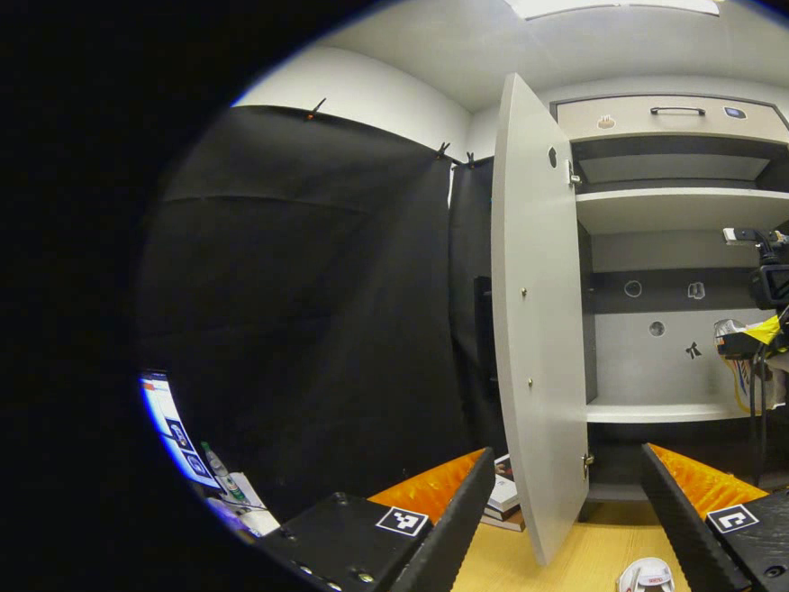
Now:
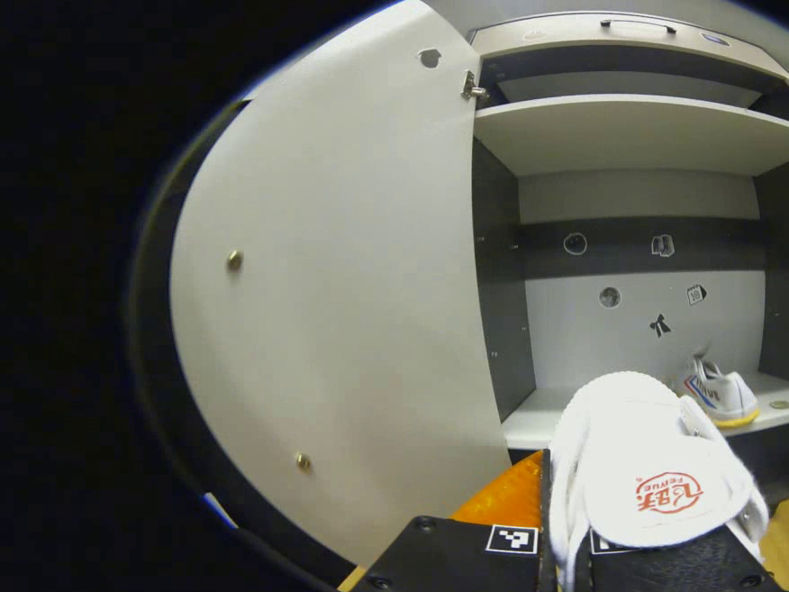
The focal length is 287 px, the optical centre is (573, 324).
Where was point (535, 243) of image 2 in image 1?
[603, 287]
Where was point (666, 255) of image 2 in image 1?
[698, 298]
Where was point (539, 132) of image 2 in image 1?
[612, 210]
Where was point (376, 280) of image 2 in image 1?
[549, 306]
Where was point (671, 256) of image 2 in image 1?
[702, 298]
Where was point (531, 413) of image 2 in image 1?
[598, 407]
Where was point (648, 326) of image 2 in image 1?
[685, 351]
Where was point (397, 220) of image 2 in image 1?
[554, 276]
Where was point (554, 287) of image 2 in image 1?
[616, 321]
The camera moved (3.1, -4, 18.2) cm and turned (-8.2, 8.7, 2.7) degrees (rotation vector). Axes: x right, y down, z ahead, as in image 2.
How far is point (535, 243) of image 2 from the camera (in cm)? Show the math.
Same point in image 1: (603, 287)
Lens distortion: too large to triangulate
Depth ≈ 50.5 cm
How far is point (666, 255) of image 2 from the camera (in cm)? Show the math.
Same point in image 1: (698, 298)
Lens distortion: too large to triangulate
Depth ≈ 50.1 cm
